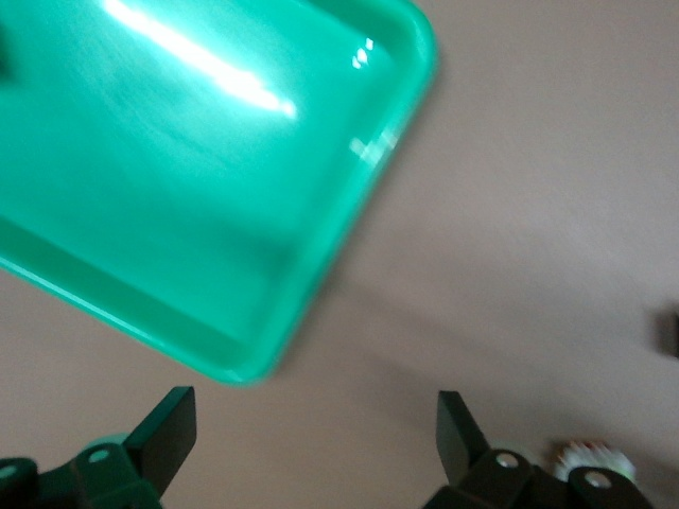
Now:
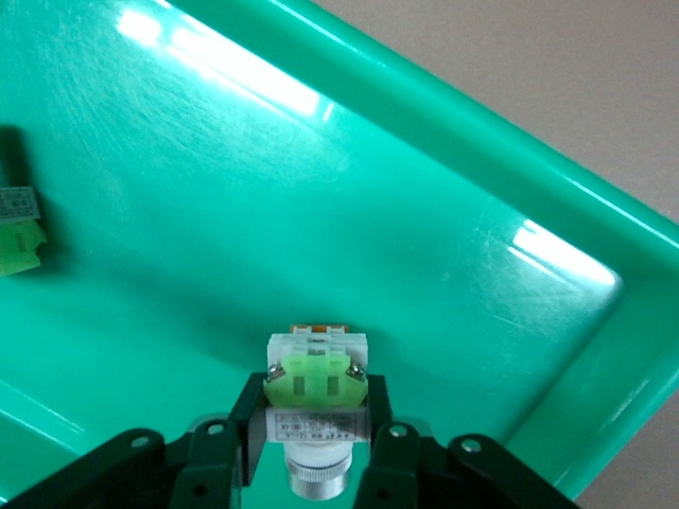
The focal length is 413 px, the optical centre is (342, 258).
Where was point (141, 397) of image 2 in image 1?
[72, 178]
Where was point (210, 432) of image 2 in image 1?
on the gripper
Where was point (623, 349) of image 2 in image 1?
[389, 99]
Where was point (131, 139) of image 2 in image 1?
out of view
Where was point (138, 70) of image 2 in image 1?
out of view
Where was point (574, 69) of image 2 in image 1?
out of view
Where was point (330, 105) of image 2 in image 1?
out of view
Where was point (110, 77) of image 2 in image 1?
out of view
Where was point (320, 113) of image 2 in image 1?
out of view
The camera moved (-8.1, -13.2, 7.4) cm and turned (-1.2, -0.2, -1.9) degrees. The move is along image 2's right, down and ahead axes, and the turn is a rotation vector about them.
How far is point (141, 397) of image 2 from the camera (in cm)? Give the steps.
Same point in image 1: (72, 178)
Lens distortion: small
Corrected for the turn = (72, 178) rotated by (1.2, 0.2, 1.9) degrees = (76, 160)
Parallax in y = 160 - 397 = -237 px
Pixels from centre = 160 - 258 = -98 px
Depth = (focal length * move down - pixels from centre * move ahead) / parallax = (413 * (-13.2) - (-98) * 7.4) / (-237) = (-5451.6 - (-725.2)) / (-237) = -4726.4 / (-237) = 19.9 cm
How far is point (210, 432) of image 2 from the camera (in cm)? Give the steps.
Same point in image 1: it moves with the camera, so can't triangulate
Estimated depth: about 11.5 cm
